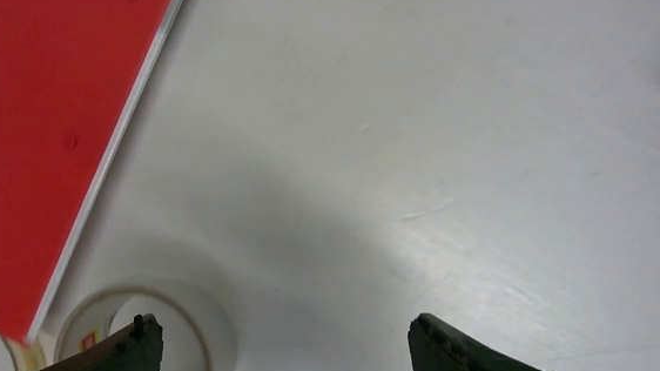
the tape roll at (199, 359) lateral side vs the fingertips:
Left
sideways move to the red plastic folder at (32, 56):
14.0 cm to the left
jaw tips to the red plastic folder at (32, 56) forward along the tool axis:
16.9 cm
